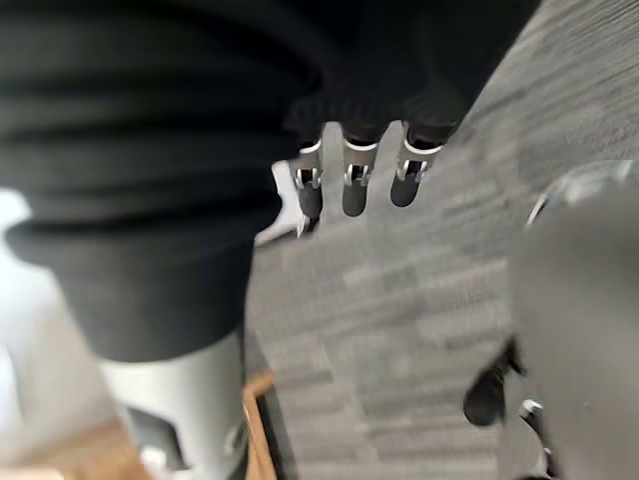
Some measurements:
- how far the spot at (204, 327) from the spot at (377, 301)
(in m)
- 0.630 metres
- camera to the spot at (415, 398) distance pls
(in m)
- 0.656 metres
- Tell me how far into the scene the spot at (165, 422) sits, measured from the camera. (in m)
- 0.071 metres
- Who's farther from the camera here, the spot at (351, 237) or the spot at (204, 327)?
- The spot at (351, 237)
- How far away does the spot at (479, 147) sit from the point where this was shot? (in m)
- 0.544 metres
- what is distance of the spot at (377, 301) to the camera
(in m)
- 0.666 metres
